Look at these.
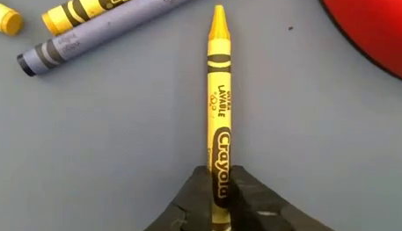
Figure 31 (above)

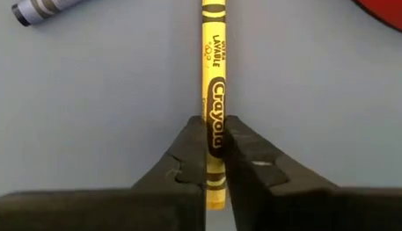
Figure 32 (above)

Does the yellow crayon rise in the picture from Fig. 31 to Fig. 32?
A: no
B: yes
B
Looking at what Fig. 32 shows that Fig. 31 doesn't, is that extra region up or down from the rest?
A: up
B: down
B
